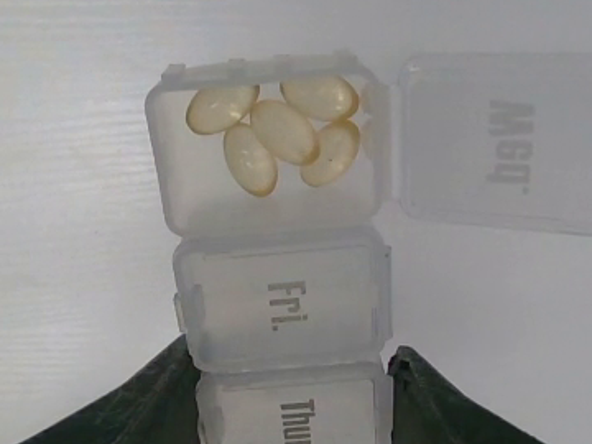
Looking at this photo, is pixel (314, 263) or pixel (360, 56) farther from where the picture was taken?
pixel (360, 56)
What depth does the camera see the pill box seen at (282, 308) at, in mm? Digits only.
118
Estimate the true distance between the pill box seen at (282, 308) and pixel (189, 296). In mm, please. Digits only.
17
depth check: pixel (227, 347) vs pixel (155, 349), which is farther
pixel (155, 349)
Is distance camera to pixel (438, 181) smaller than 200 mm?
no
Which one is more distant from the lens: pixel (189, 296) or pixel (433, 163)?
pixel (433, 163)
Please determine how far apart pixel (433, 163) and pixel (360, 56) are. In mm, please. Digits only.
63
